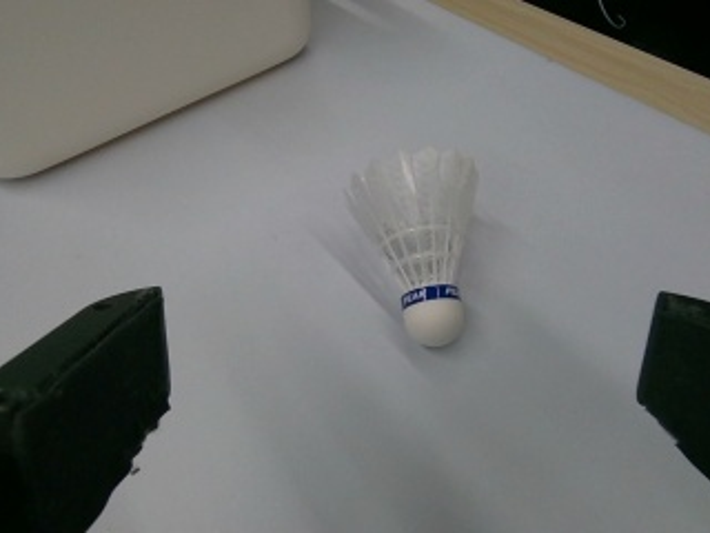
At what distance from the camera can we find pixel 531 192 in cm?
26.0

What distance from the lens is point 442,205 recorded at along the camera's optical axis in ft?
0.674

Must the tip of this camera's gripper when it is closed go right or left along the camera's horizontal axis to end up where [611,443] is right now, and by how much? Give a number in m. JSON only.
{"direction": "right", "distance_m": 0.087}

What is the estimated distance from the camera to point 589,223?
9.64 inches

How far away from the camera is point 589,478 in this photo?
0.173m

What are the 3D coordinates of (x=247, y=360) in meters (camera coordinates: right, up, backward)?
(-0.047, -0.041, -0.211)

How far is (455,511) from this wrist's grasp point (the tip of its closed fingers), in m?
0.102

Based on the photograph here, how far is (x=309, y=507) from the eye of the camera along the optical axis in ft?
0.569

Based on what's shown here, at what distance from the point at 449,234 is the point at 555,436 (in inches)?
3.52

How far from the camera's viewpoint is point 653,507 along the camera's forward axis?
0.166m

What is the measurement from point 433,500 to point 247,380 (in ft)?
0.290

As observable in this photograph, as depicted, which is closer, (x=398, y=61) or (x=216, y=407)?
(x=216, y=407)

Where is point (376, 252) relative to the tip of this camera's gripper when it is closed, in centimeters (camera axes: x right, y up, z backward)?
(0.2, 1.4, -13.1)

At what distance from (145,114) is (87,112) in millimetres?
33

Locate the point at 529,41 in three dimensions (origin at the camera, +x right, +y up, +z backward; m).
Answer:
(0.130, 0.168, -0.358)

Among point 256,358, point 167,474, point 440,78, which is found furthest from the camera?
point 440,78

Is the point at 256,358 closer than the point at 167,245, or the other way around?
the point at 256,358

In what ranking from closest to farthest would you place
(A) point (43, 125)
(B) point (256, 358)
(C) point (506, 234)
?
(B) point (256, 358) < (C) point (506, 234) < (A) point (43, 125)

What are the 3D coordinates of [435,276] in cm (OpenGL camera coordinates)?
(3.4, -0.4, -20.1)

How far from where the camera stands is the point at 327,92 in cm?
32.7

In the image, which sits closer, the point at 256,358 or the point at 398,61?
the point at 256,358

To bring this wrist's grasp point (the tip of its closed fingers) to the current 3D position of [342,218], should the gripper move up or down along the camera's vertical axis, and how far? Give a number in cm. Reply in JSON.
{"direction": "up", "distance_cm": 3.2}

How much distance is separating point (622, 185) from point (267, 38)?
0.777 ft

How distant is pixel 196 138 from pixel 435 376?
21.3 cm

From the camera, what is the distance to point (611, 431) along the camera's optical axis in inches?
7.16

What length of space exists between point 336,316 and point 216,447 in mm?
74

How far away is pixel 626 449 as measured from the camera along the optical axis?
178 millimetres
